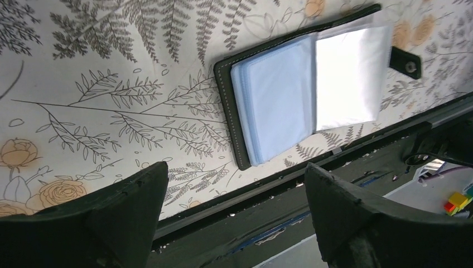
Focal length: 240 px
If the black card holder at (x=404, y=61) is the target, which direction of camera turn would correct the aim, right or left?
right

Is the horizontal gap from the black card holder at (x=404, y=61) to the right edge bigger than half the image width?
no

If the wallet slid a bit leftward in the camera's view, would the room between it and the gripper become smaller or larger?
smaller

